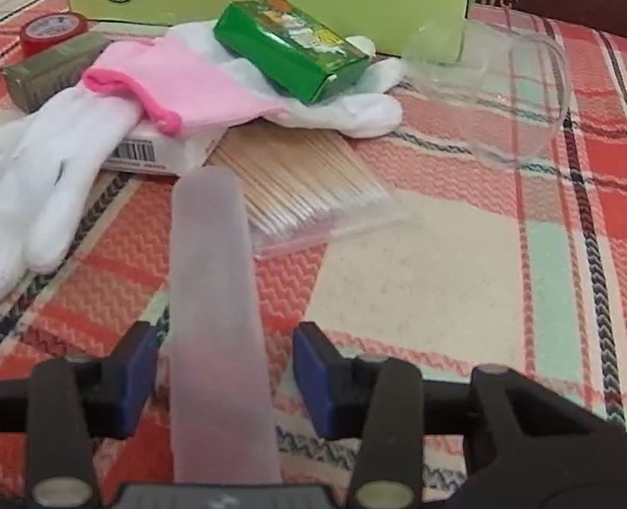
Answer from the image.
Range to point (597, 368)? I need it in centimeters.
Looks like 17.5 cm.

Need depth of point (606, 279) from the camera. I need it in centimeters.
Point (606, 279) sits about 20.4 cm away.

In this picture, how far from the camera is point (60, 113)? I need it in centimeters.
I'd say 20.2 cm.

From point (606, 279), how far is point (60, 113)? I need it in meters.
roughly 0.235 m

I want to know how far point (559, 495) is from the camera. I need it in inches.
Estimated at 2.3 in.

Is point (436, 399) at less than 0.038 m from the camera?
no

